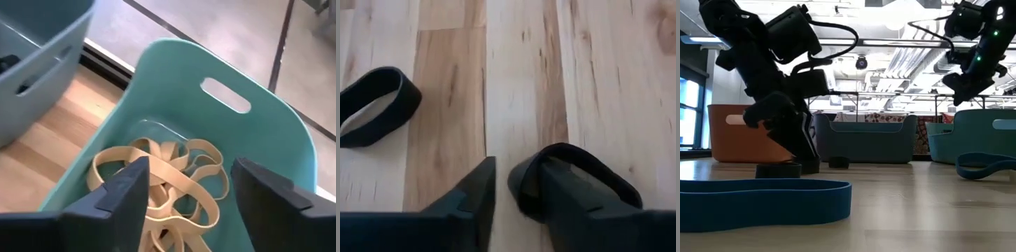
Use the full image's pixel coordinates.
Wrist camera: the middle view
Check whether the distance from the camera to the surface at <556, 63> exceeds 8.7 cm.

yep

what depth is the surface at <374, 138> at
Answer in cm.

I'd estimate 11.8 cm.

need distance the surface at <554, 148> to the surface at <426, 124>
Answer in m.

The distance is about 0.071 m.

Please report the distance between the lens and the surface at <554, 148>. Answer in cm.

It's roughly 11.2 cm from the lens.

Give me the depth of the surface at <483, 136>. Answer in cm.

I'd estimate 12.3 cm.

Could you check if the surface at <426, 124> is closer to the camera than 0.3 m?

yep

